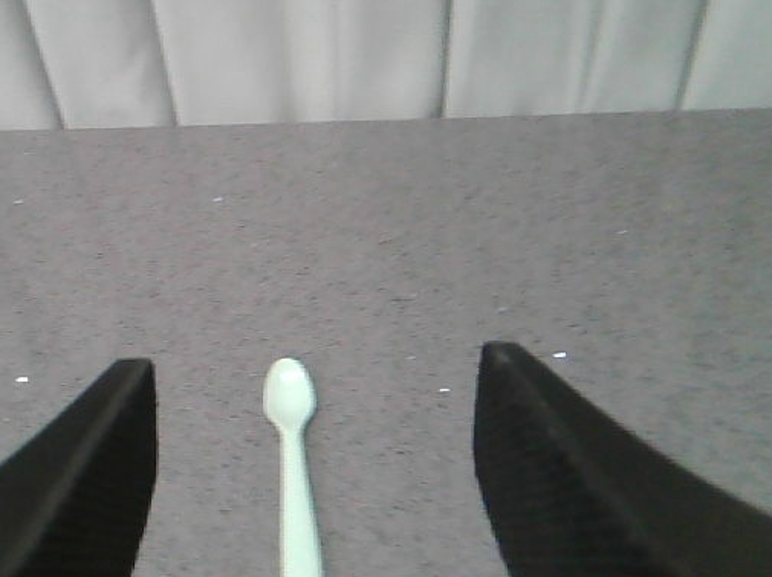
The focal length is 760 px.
the spoon at (288,394) horizontal offset from tool tip	Left: 0.010 metres
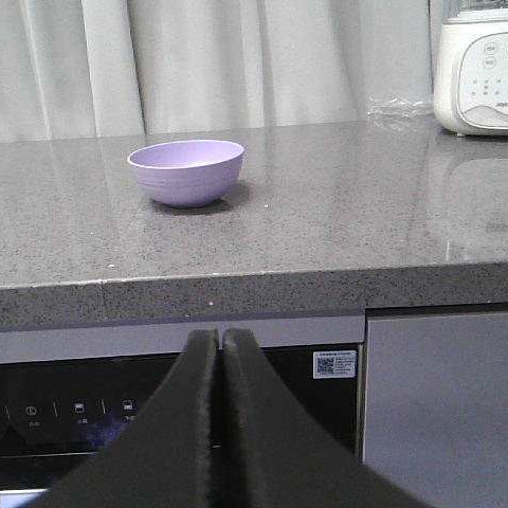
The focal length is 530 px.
the bowl at (191,174) horizontal offset from tool tip	Left: 0.025 metres
